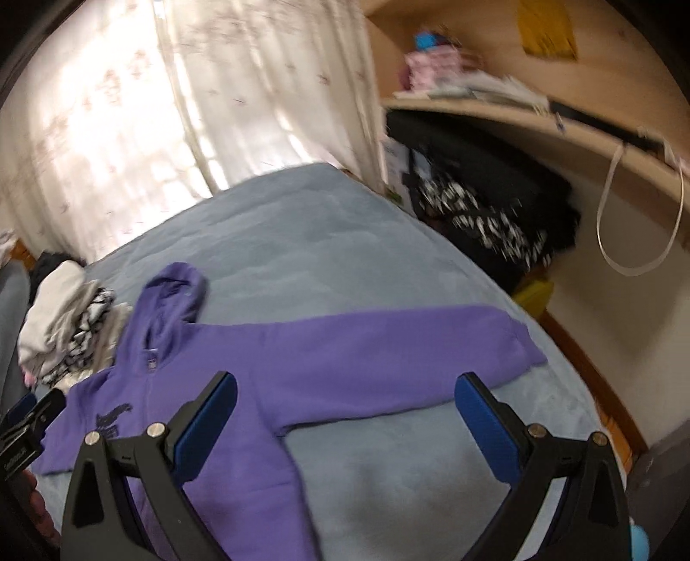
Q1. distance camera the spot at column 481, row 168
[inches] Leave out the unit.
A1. 24.1

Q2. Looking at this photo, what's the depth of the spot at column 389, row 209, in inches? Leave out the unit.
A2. 25.2

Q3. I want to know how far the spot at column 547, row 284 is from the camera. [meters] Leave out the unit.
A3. 0.750

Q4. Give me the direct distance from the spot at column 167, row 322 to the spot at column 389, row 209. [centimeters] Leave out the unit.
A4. 58.4

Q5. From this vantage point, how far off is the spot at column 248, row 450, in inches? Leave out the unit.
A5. 10.6

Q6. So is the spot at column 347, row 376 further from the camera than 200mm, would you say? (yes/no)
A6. yes

